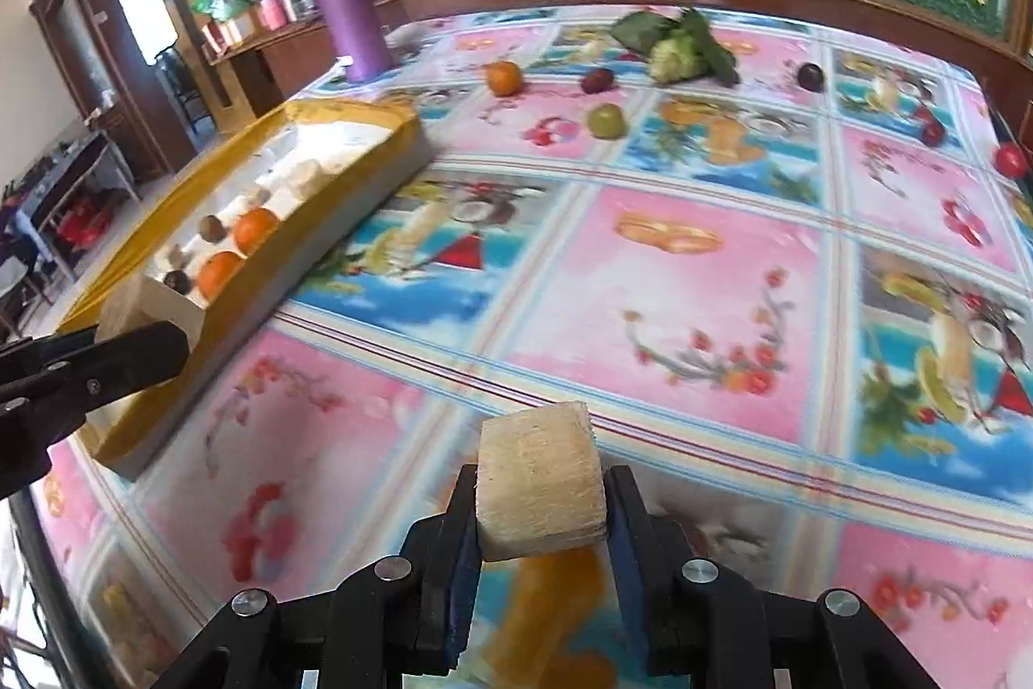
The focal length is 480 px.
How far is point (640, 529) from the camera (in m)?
0.090
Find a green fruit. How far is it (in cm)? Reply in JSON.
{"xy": [606, 123], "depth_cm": 28.1}
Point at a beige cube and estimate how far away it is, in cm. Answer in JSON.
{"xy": [541, 486], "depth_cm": 10.4}
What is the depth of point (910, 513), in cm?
12.8
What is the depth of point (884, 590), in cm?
11.5
